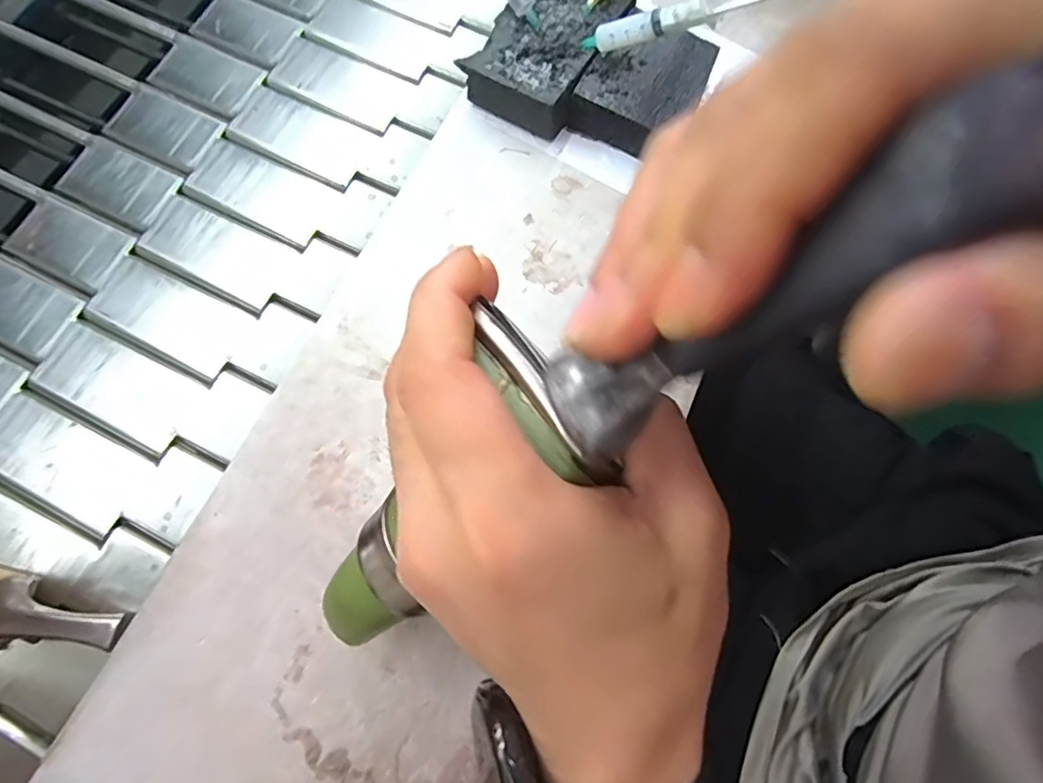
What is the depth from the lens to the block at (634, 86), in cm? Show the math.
Opposite edges: (684, 31), (633, 156)
True span across the line of sight ≈ 10.1 cm
Span in the image = √((684 − 633)² + (156 − 31)²) = 135 px
Focal length ≈ 550 px
Depth = focal length × true span / span in the image = 550 × 10.1 / 135 = 41.1 cm
